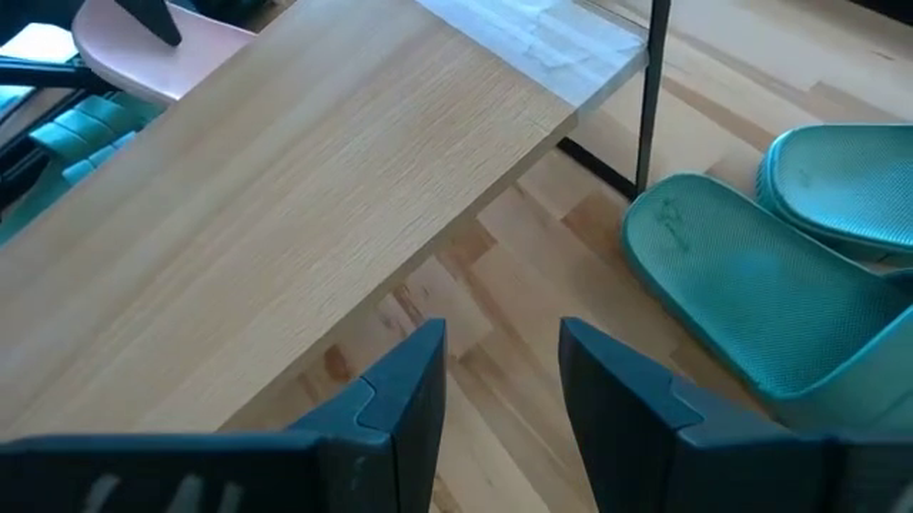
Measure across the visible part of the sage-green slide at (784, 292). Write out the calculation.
True size ≈ 9.0 cm
Edges: (737, 374), (815, 241)
Apparent size = √((815 − 737)² + (374 − 241)²) = 154 px
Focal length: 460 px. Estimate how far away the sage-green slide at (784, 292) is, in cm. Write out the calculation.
Distance = focal length × true size ÷ apparent size = 460 × 9.0 ÷ 154 = 26.9 cm
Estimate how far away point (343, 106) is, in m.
0.241
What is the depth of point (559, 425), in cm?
29.0
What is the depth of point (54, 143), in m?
0.438
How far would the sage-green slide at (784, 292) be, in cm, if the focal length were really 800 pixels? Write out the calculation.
Distance = focal length × true size ÷ apparent size = 800 × 9.0 ÷ 154 = 46.8 cm
